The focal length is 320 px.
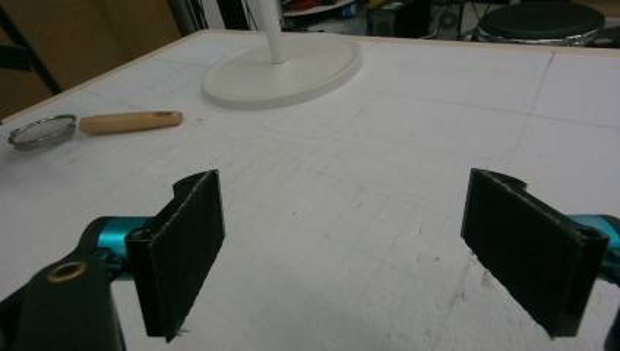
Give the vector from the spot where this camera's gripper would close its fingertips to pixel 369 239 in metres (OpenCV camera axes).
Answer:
(0.027, 0.031, 0.076)

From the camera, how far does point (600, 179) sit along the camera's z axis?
19.1 centimetres

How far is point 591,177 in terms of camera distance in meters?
0.193

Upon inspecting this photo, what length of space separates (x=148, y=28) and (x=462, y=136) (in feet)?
5.977

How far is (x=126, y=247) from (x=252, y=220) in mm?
155

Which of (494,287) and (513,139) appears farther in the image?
(513,139)

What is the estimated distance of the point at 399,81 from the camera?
0.334 m

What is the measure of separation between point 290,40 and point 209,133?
0.233m

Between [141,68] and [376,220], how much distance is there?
52.0cm

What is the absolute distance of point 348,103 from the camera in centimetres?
31.8

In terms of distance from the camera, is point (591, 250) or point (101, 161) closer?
point (591, 250)

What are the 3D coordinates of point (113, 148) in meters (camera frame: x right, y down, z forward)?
(-0.209, -0.029, 0.337)

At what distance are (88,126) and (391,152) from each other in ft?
1.094

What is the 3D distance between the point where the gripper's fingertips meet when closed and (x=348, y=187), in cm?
11.5

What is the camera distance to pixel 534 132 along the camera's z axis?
235 millimetres

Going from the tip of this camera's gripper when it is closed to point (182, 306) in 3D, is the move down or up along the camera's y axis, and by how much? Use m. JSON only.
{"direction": "down", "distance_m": 0.024}

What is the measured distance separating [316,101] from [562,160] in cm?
21.4

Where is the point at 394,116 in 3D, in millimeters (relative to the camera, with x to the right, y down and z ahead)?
(76, -53, 285)

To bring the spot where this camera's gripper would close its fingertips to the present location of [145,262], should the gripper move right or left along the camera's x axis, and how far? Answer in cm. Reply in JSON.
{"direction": "left", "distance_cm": 4.2}

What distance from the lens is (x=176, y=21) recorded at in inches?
66.86

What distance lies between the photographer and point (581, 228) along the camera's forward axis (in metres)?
0.065

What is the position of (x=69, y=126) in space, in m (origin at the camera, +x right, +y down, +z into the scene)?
(-0.296, -0.060, 0.389)

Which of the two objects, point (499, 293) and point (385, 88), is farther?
point (385, 88)

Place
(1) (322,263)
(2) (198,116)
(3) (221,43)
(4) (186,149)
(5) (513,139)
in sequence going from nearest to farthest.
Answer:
(1) (322,263) → (5) (513,139) → (4) (186,149) → (2) (198,116) → (3) (221,43)

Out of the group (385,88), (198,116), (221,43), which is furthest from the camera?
(221,43)

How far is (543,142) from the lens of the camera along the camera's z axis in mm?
225

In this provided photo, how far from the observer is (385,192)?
0.707ft
